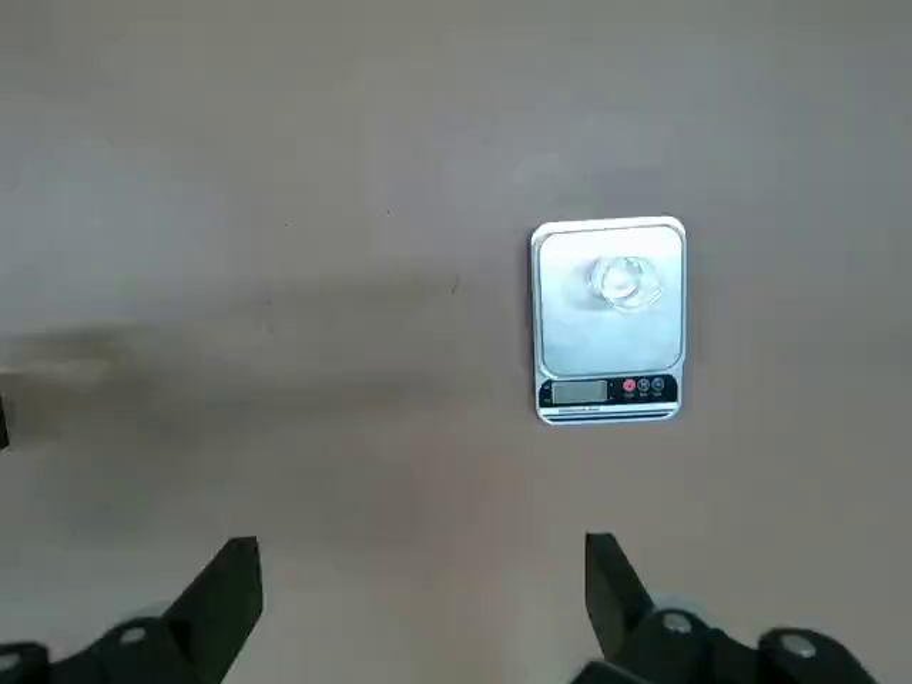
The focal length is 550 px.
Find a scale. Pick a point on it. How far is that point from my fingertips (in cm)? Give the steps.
Where the fingertips would meet: pixel (427, 537), depth ≈ 15.6 cm
Scale: pixel (609, 278), depth ≈ 51.6 cm
Forward = object depth − fingertip depth = 51.6 − 15.6 = 36.0 cm
Right of the fingertips ≈ 15.0 cm
Down from the fingertips ≈ -11.6 cm
Straight-line distance = √(forward² + right² + down²) = √(36.0² + 15.0² + (-11.6)²) = 40.7 cm
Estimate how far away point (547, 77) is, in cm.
51.6
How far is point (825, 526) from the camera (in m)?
0.60
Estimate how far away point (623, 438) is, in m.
0.59
